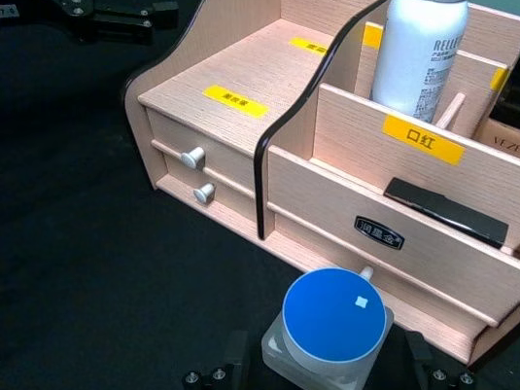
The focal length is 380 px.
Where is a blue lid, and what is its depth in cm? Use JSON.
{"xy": [330, 330], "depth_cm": 19.1}
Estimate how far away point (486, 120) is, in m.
0.234
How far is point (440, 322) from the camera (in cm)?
24.9
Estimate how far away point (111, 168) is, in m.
0.332
